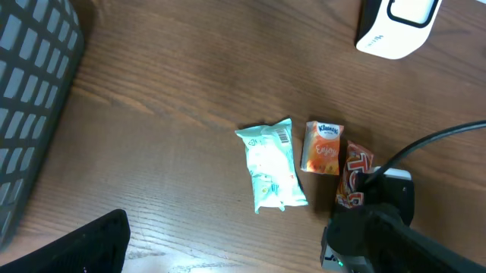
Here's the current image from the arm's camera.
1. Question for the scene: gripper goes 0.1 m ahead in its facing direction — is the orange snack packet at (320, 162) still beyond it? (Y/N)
Y.
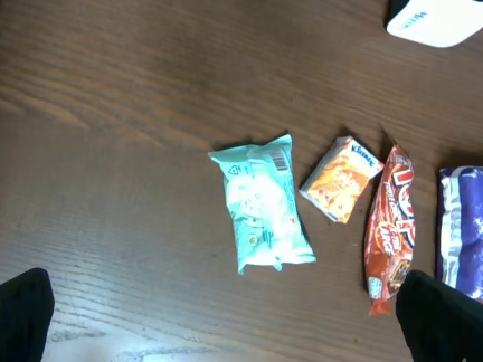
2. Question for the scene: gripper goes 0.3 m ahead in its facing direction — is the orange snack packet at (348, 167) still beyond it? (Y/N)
N.
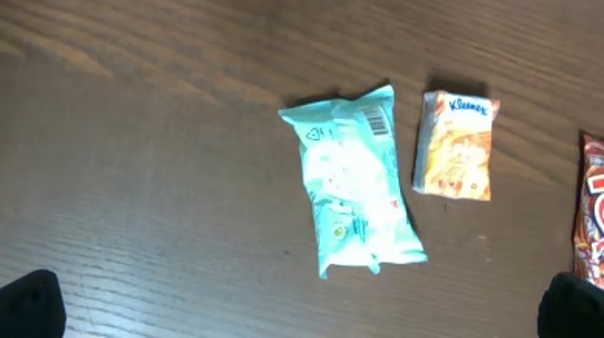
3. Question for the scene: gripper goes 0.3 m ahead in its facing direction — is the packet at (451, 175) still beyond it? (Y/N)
N.
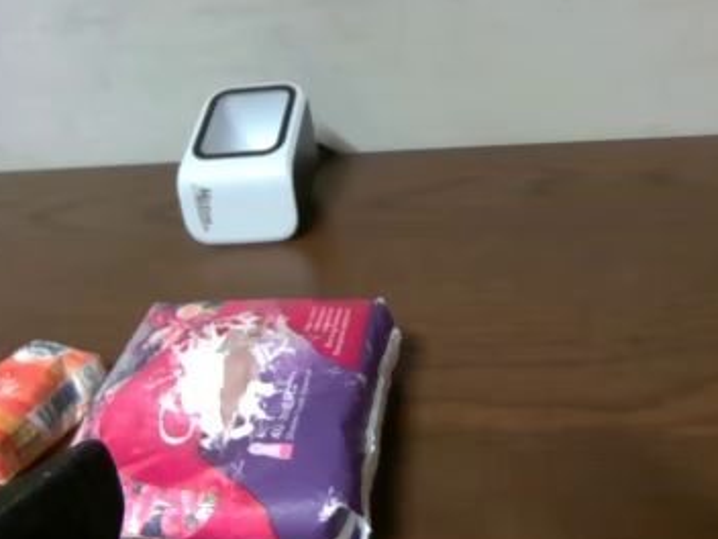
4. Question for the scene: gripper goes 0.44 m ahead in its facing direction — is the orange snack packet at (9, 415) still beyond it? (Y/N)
N.
